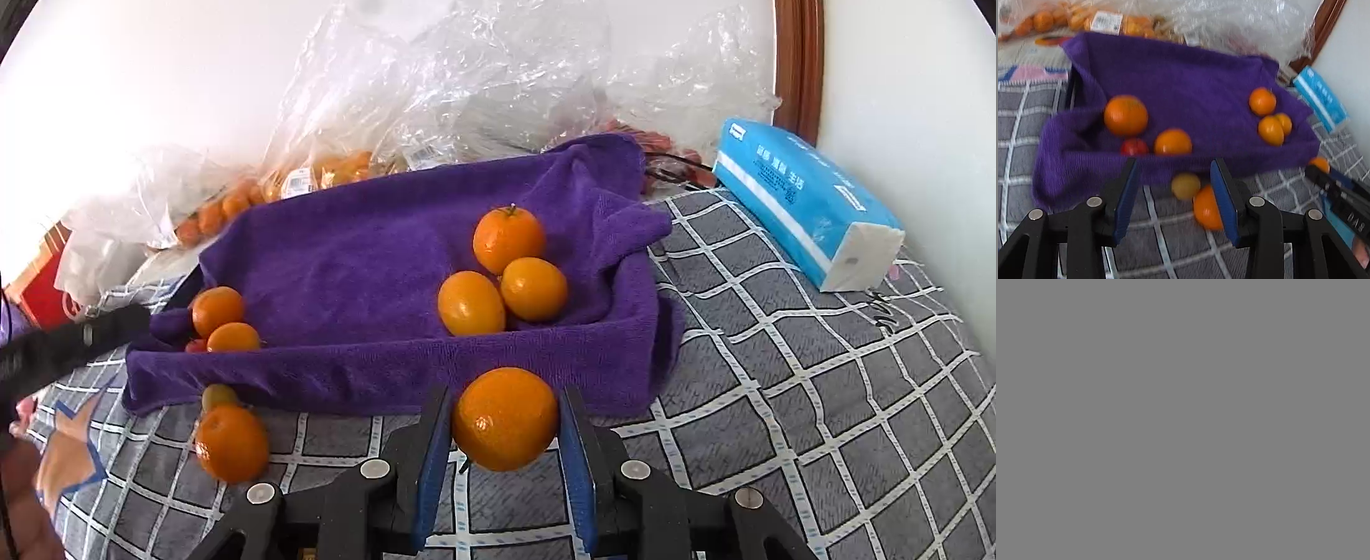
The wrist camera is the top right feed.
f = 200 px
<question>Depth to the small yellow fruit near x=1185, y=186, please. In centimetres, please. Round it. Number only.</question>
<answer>15</answer>
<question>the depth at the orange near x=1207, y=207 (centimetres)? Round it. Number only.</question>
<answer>14</answer>
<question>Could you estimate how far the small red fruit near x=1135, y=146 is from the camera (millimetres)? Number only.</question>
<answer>160</answer>
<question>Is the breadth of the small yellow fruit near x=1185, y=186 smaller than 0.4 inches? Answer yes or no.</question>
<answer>No.</answer>
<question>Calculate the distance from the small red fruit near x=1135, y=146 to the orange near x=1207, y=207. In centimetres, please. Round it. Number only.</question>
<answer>8</answer>
